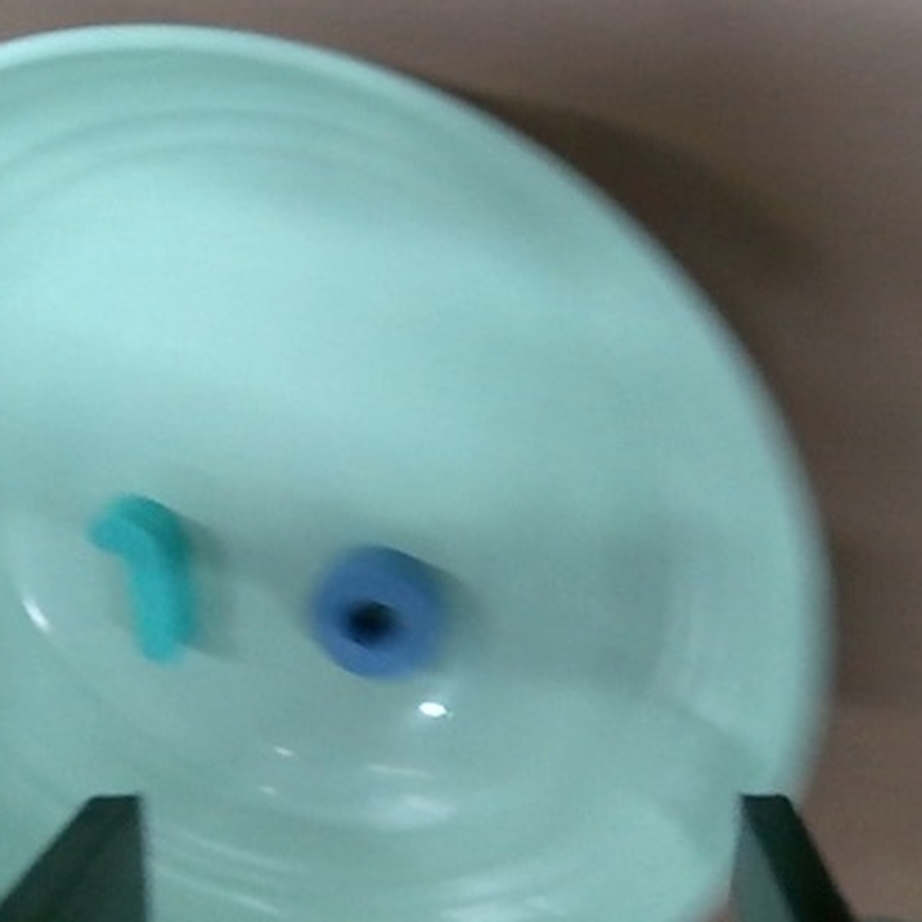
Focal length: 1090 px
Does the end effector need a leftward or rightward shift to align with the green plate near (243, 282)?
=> Left, that's it.
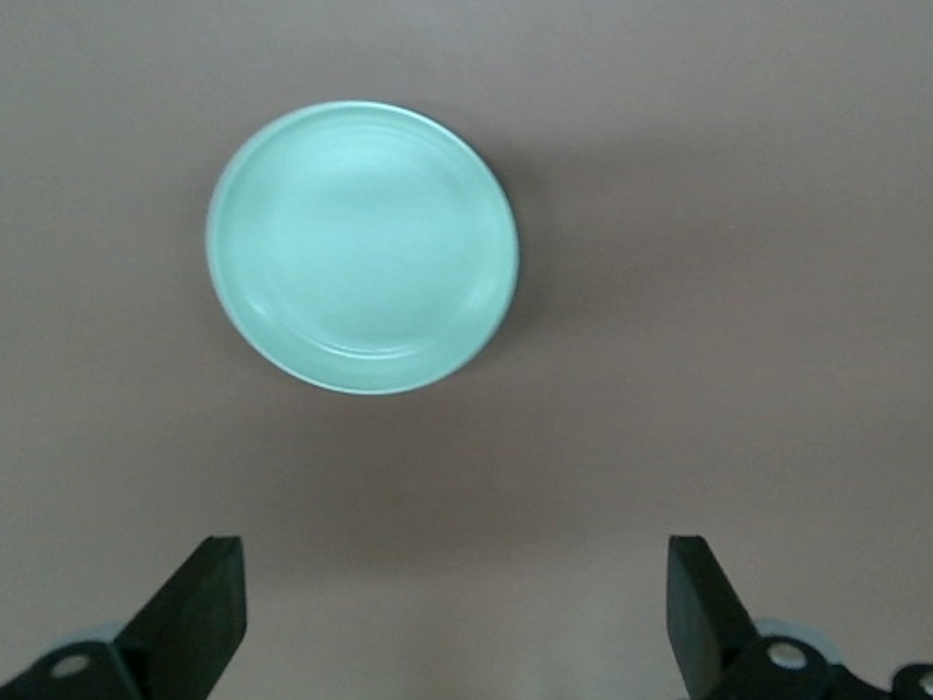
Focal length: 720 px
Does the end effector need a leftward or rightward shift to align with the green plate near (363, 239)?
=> Left, that's it.
